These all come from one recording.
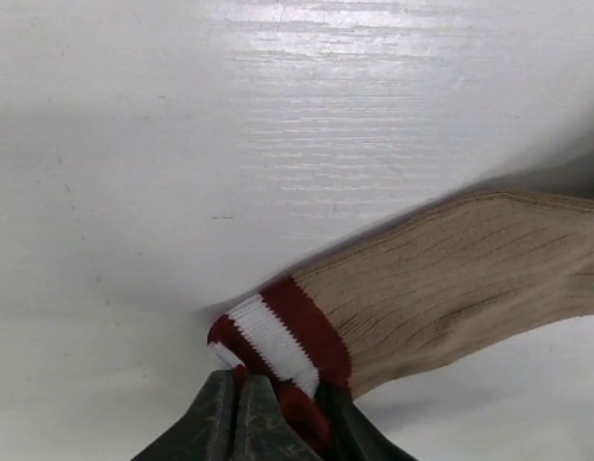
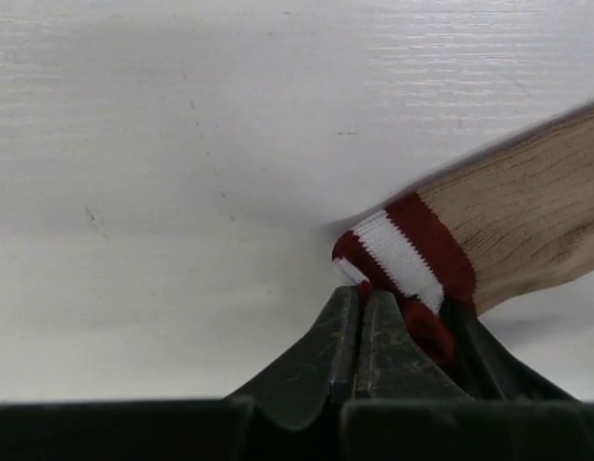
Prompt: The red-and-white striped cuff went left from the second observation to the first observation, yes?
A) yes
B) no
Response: A)

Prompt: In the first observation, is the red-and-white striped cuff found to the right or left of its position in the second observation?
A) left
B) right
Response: A)

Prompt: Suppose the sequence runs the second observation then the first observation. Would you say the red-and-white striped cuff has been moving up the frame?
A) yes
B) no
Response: B)

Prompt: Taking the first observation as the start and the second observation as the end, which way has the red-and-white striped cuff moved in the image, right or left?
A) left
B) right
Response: B)

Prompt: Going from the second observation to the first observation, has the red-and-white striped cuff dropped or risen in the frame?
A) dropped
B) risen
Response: A)

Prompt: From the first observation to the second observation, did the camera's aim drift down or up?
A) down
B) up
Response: A)

